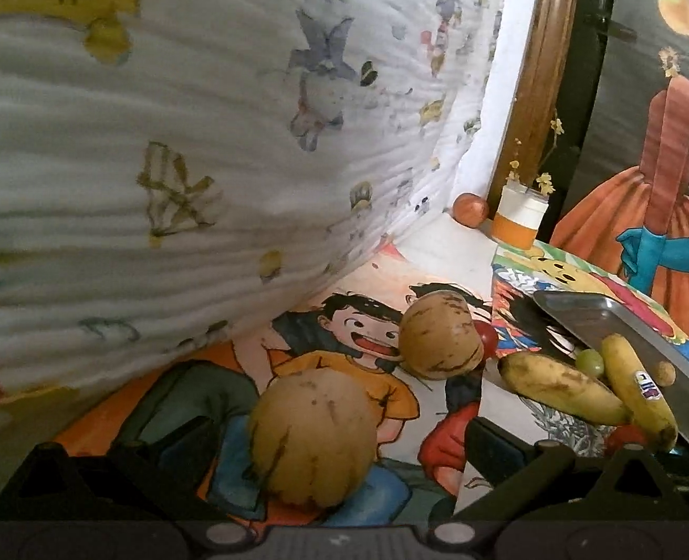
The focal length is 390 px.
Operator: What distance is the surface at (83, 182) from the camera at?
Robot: approx. 83 mm
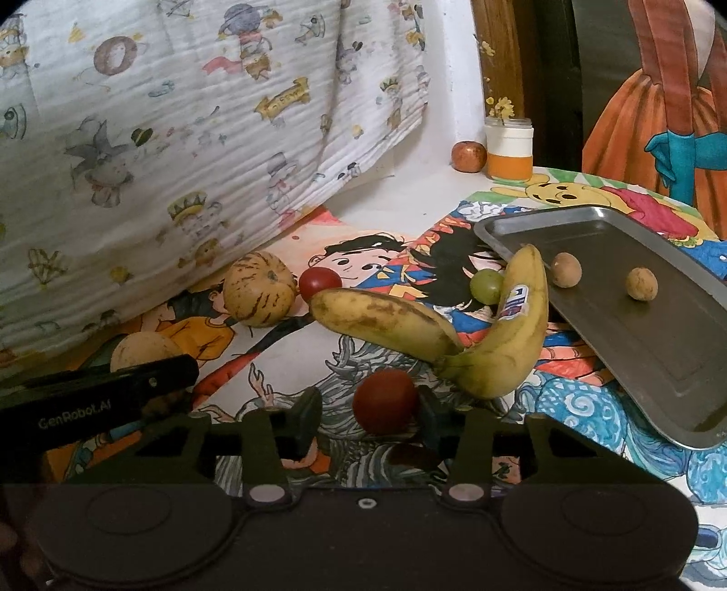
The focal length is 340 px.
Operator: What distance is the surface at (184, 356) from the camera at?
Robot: approx. 164 mm
